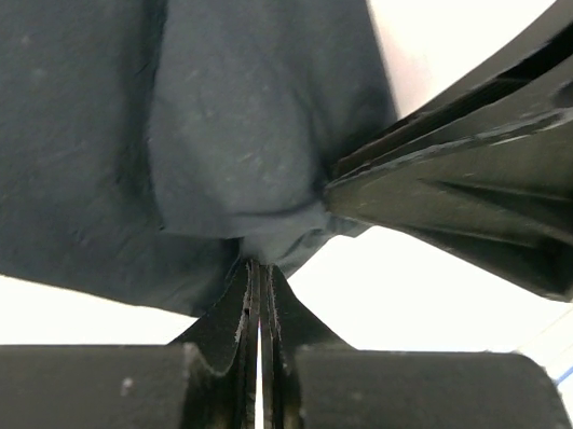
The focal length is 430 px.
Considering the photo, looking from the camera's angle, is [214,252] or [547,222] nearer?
[547,222]

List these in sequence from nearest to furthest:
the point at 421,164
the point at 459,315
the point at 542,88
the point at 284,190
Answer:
the point at 542,88
the point at 421,164
the point at 284,190
the point at 459,315

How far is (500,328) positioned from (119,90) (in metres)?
0.23

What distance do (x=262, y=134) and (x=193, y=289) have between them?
59 mm

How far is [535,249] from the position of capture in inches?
5.22

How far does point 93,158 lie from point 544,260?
0.14 meters

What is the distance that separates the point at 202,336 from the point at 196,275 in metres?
0.06

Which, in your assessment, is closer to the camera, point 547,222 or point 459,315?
point 547,222

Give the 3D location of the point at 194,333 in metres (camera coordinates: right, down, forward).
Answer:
(-0.019, 0.025, 0.088)

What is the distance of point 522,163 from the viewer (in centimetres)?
11.4

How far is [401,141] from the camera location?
140mm

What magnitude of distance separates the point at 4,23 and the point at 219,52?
0.188 ft

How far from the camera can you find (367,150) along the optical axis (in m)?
0.15

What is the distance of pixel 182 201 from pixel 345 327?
102mm

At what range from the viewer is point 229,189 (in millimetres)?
137

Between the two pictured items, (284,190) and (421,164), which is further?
(284,190)

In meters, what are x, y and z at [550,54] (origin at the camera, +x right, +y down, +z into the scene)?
(0.068, -0.041, 0.112)

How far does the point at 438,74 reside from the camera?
0.17 m

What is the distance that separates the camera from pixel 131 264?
0.14 meters

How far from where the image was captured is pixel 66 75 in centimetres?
11.6

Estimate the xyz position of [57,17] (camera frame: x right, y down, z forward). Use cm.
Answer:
(-6.2, -5.3, 11.2)

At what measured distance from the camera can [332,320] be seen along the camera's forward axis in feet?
0.62

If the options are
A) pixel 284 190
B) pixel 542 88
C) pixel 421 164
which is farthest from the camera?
pixel 284 190
